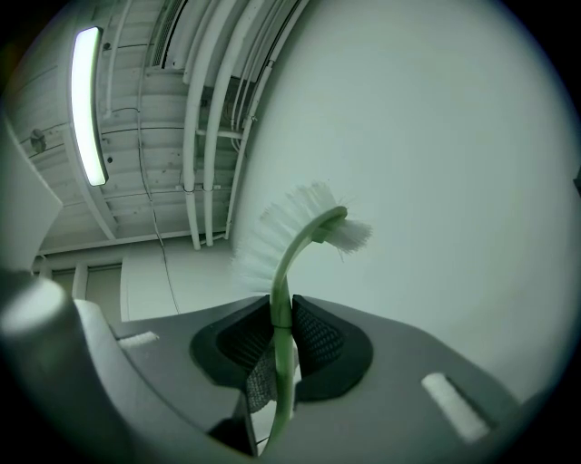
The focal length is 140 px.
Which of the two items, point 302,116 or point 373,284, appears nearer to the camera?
point 373,284

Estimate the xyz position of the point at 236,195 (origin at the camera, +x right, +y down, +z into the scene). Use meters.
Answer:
(-0.581, -0.372, 1.407)

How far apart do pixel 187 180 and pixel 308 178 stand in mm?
1017

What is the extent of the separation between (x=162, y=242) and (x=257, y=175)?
165.1 cm

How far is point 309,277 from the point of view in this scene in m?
0.653

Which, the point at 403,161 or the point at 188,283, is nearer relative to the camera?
the point at 403,161

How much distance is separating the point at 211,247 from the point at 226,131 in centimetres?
145.3

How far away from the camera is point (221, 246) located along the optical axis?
1.807 meters

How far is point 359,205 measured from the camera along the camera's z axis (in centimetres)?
42.5

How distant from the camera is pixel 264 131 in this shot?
846 mm

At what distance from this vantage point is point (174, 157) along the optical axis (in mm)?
1011

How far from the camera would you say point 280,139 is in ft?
2.341

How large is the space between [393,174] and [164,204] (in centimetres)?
204.1

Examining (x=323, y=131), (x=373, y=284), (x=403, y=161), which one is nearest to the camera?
(x=403, y=161)

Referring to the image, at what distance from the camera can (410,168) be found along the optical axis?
282 millimetres

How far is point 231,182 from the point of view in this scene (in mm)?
1568

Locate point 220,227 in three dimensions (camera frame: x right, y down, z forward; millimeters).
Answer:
(-987, -23, 1812)
